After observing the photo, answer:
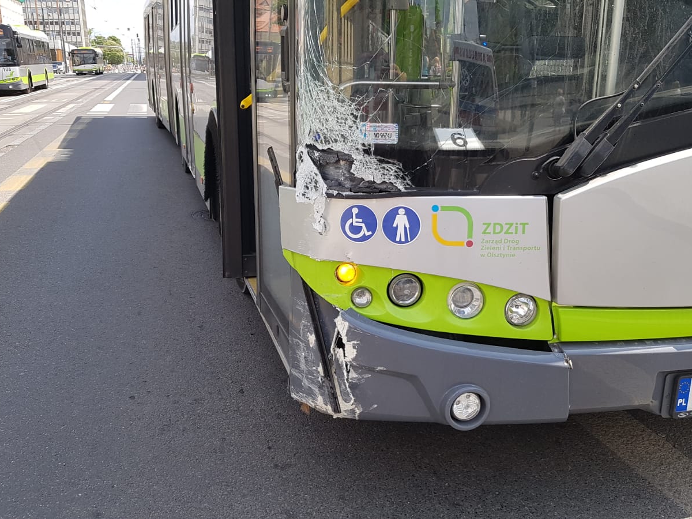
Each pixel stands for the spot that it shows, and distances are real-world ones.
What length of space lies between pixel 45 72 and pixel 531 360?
40.4m

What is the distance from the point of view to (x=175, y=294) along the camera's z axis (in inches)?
209

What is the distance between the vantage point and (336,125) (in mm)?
2331

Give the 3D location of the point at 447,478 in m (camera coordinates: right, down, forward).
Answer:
(0.43, 0.93, 2.93)

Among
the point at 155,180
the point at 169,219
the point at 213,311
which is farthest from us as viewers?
the point at 155,180

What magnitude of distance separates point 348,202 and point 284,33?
765 millimetres

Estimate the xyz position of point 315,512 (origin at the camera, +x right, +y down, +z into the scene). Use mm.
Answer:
(-120, 988, 2713)

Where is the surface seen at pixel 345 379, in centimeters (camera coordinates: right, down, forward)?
(0, 43, 249)

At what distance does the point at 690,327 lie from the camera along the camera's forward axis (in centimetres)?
255

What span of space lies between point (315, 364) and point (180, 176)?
8437 millimetres

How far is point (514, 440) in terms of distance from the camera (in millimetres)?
3228

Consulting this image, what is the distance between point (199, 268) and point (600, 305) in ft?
13.5

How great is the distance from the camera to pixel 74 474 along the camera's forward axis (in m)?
2.99

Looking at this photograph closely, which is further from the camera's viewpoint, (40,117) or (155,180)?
(40,117)

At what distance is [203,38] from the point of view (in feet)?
17.9

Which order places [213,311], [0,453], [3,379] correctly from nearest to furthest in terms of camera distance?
[0,453] → [3,379] → [213,311]

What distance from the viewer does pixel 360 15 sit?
2199 mm

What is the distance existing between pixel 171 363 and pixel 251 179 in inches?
46.5

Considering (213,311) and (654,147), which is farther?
(213,311)

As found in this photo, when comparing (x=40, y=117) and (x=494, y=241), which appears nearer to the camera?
(x=494, y=241)

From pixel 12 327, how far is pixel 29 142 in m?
11.1

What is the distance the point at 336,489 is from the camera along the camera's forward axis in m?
2.86

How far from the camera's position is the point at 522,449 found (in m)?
3.16
